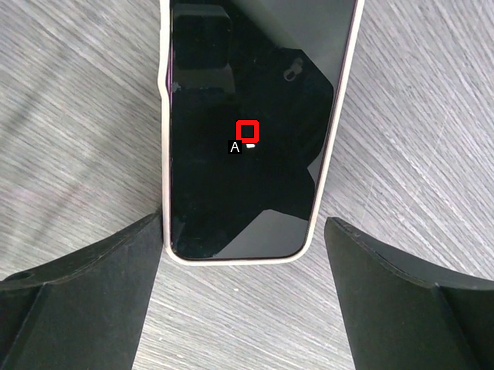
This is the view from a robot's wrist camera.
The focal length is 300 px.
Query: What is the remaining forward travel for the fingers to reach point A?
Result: 0.019 meters
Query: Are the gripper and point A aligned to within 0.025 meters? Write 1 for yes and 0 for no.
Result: 0
